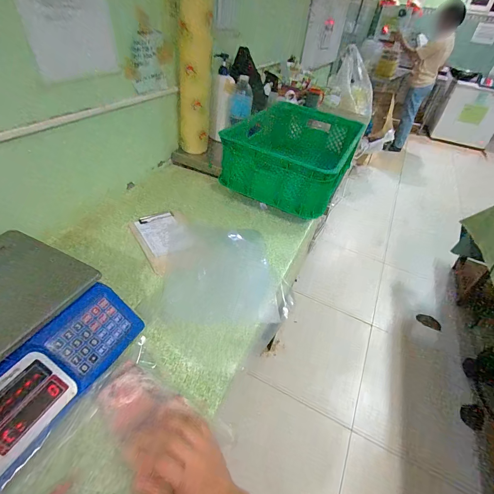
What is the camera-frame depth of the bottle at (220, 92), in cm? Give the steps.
Edge pixels: (226, 54), (217, 142)
Physical size parallel to the image plane ≈ 33.8 cm
Size in the image = sqrt((226 - 217)^2 + (142 - 54)^2) = 88 px
Focal length ≈ 290 px
Distance from the camera = focal length * physical size / size in the image = 290 * 33.8 / 88 = 111.4 cm
